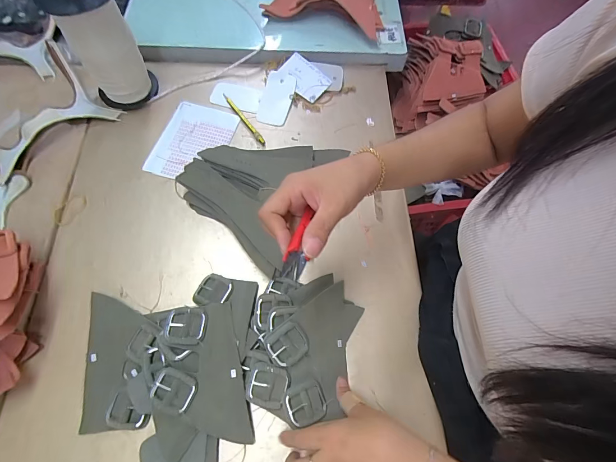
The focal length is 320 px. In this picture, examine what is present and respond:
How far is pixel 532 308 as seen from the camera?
0.213m

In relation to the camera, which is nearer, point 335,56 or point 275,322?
point 275,322

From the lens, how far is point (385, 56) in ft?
1.942

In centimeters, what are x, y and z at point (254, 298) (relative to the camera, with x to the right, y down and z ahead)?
(-7.1, 8.9, 42.0)

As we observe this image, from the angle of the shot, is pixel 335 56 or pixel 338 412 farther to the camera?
pixel 335 56

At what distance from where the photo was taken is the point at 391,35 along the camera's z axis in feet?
1.993

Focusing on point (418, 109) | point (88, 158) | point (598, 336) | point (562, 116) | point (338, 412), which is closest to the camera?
point (598, 336)

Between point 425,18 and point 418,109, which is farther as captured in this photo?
point 425,18

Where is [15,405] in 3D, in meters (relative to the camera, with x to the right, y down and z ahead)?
(-0.347, 0.206, 0.374)

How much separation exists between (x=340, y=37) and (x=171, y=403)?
2.099 feet

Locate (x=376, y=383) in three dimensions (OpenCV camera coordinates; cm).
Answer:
(8.6, 19.1, 39.5)

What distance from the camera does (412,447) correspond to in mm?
284

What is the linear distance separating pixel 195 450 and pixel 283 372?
125mm

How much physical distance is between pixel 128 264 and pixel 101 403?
0.565ft

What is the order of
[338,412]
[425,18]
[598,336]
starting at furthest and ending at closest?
[425,18] → [338,412] → [598,336]

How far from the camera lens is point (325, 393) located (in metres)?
0.379

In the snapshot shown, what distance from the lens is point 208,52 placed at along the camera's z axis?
0.576m

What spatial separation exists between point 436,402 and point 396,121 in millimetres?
584

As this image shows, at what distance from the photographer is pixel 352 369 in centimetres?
40.0

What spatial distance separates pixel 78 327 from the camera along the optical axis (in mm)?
412

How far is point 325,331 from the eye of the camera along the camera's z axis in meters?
0.405

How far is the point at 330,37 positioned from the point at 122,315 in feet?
1.897

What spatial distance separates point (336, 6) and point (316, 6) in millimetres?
40
